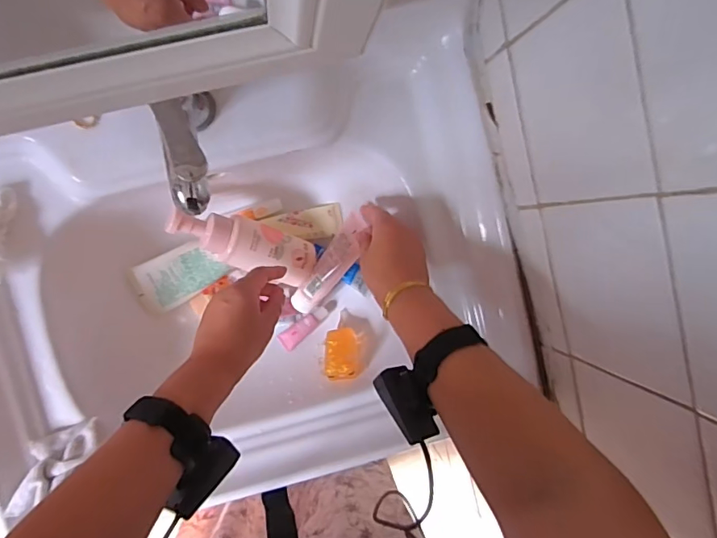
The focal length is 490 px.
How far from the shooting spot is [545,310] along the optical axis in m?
0.520

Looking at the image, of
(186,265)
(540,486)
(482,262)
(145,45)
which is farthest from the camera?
(186,265)

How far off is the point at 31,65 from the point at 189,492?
1.123 ft

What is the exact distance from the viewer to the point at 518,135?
0.484 metres

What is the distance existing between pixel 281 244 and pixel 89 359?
258 millimetres

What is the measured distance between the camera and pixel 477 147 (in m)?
0.538

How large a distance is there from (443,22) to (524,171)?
0.179 metres

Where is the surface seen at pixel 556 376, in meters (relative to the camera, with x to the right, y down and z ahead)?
(0.211, 0.114, 0.535)

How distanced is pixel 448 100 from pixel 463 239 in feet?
0.510

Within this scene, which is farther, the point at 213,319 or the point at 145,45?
the point at 213,319

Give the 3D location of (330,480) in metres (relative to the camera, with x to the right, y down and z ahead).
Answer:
(-0.044, 0.321, 0.747)

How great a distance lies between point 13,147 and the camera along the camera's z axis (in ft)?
1.578

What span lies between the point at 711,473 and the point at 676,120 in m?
0.239

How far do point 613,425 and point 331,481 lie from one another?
0.435 meters

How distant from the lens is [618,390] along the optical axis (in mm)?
431

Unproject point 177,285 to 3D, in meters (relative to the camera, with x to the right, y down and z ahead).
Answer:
(-0.237, 0.021, 0.629)

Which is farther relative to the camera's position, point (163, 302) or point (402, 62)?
point (163, 302)

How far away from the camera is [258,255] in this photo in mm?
581

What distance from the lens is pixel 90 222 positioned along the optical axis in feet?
1.822

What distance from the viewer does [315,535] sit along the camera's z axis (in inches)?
23.98

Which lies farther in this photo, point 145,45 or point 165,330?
point 165,330

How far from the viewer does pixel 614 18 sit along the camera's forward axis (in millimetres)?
331

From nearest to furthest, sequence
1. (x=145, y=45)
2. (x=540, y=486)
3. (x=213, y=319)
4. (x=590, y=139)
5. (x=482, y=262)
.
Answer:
(x=145, y=45) < (x=540, y=486) < (x=590, y=139) < (x=213, y=319) < (x=482, y=262)
